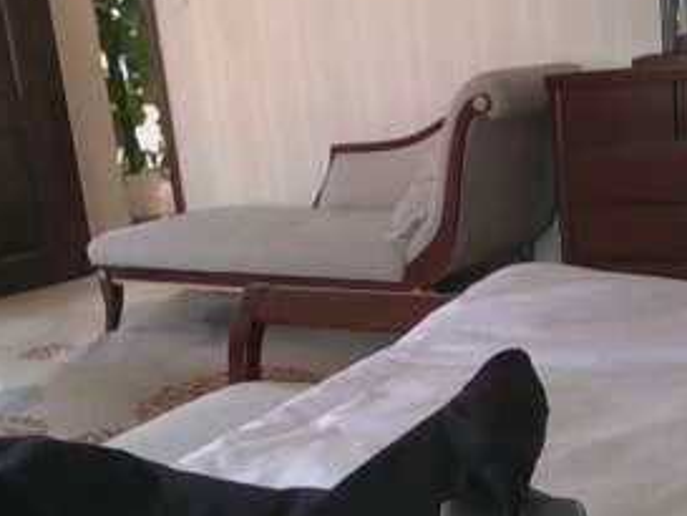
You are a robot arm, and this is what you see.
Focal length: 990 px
What is the distance between the camera and the point at (615, 341)?
1.08 m.
What's farther from the viewpoint: the point at (132, 358) or the point at (278, 106)?
The point at (278, 106).
What's the camera depth reading for the point at (303, 225)?
3.64 m.
Determine whether the point at (31, 313) is positioned at a distance of less than 6 m from the camera.
Yes.
For this image, is the point at (361, 232) less than 4.5 m away from the camera?
Yes.
Give me the depth of the point at (527, 255).
3.51 m.
